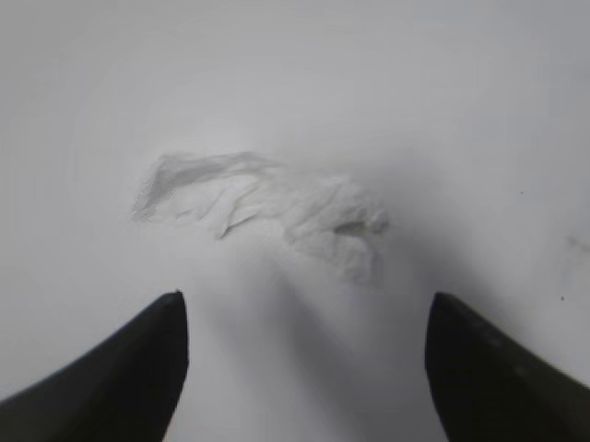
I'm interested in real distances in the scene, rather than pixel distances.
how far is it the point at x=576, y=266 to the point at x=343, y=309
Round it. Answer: 12 centimetres
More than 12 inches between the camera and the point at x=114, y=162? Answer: No
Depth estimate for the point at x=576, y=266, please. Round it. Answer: 23 centimetres
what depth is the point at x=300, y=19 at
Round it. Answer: 23 centimetres
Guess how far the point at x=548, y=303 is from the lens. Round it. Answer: 23 centimetres
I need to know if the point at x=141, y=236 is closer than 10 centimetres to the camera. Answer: No
